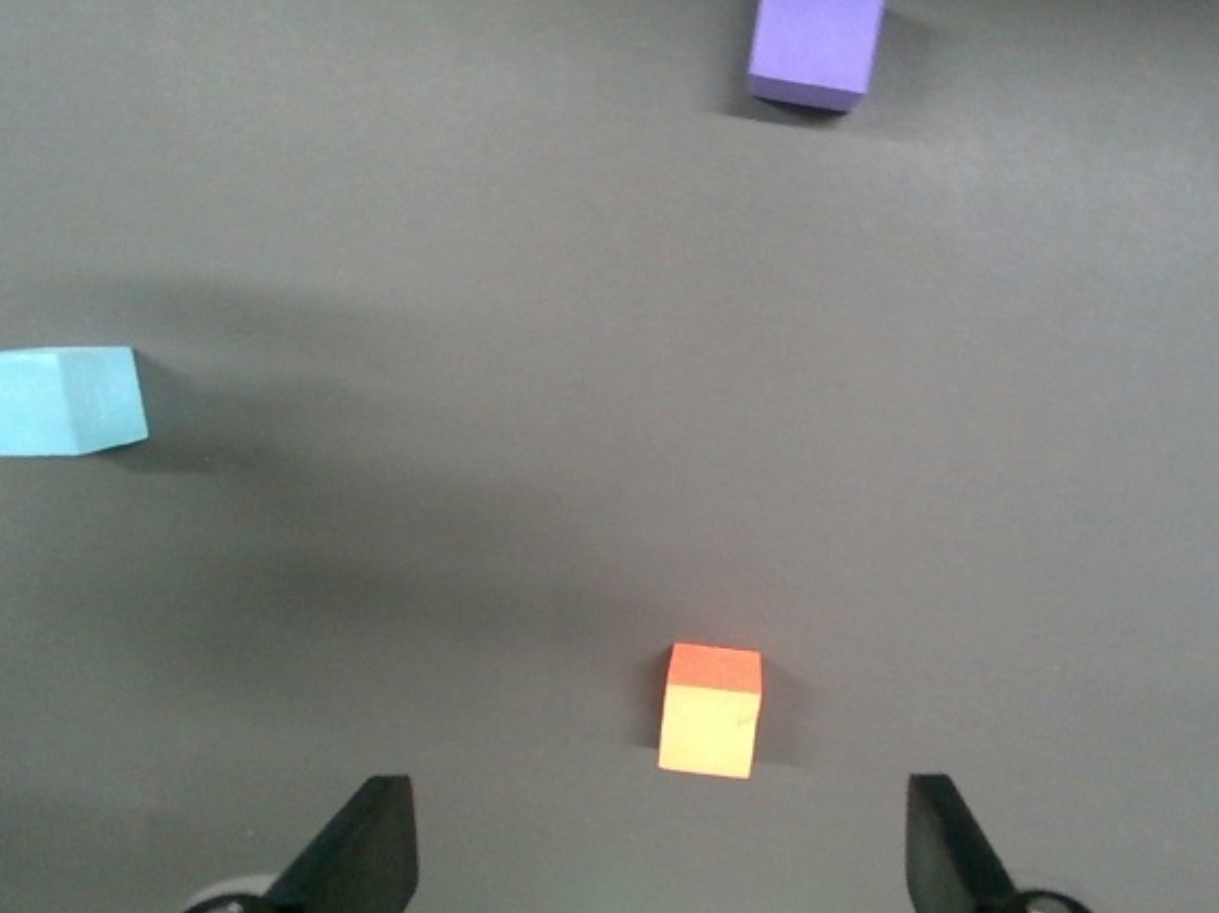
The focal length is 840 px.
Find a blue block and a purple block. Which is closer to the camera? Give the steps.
Blue block: pixel (70, 397), depth ~ 49.2 cm
Purple block: pixel (818, 46), depth ~ 43.3 cm
Compare the depths: 43.3 < 49.2
Answer: purple block
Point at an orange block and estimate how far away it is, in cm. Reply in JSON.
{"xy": [714, 712], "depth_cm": 53.5}
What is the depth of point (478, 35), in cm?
48.6
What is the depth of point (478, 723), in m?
0.61
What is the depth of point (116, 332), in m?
0.54
